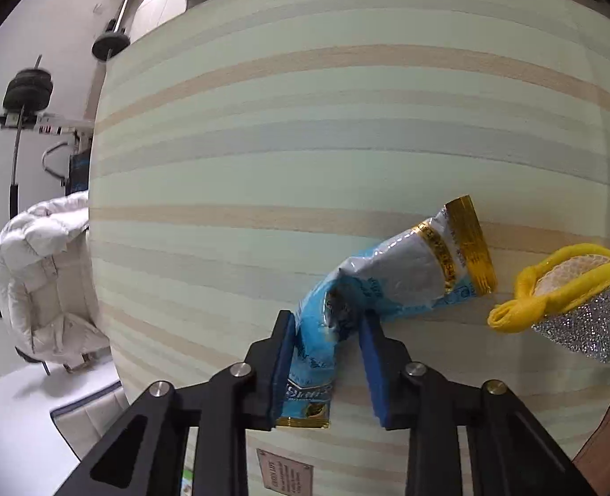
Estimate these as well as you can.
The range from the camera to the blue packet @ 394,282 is 111 millimeters.
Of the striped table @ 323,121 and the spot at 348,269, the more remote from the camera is the striped table @ 323,121.
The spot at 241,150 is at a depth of 152 millimeters.
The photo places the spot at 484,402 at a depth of 59 millimeters.
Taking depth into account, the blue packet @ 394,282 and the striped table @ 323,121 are 91 millimeters apart.
